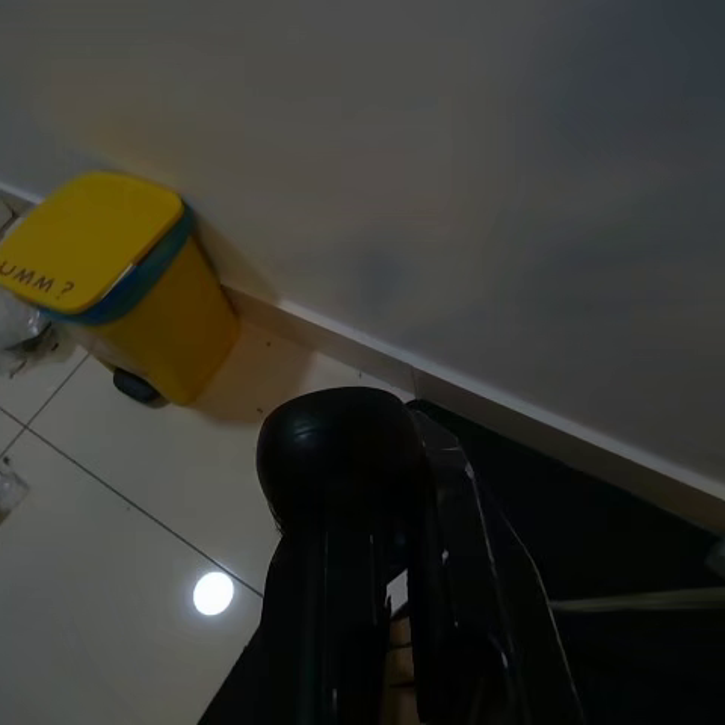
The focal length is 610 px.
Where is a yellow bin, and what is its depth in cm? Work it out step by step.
Pixel: (104, 256)
Edges: (89, 332), (183, 206)
Size in the image = √((183 - 89)² + (332 - 206)²) = 157 px
Actual size ≈ 19.1 cm
Depth = focal length × actual size / size in the image = 610 × 19.1 / 157 = 74.2 cm
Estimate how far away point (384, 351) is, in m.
0.776
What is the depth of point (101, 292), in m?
0.699
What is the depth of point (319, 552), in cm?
7.1
